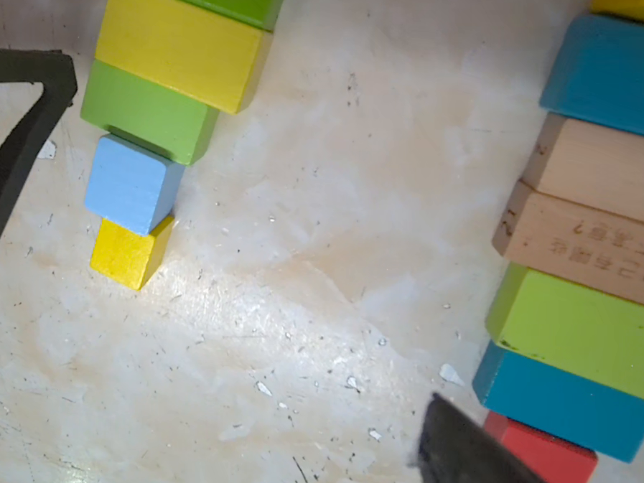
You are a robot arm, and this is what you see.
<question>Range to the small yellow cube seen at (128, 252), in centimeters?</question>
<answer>19.1</answer>
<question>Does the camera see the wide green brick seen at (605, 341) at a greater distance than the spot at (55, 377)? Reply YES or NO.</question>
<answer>NO.</answer>
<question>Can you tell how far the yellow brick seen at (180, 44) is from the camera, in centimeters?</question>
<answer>16.2</answer>
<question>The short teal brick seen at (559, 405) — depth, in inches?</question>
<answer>8.5</answer>
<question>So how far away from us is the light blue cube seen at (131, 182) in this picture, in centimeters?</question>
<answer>17.7</answer>
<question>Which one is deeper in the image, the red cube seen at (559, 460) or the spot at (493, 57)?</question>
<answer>red cube seen at (559, 460)</answer>
